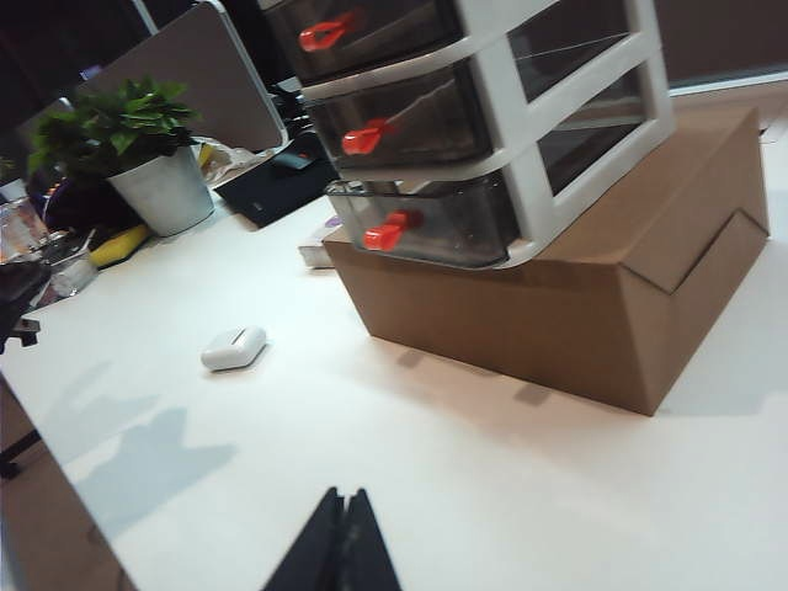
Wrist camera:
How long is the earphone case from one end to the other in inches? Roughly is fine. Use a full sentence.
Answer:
The maximum extent of the earphone case is roughly 2 inches.
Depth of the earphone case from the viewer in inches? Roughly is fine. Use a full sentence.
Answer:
The earphone case appears at a camera distance of 19 inches.
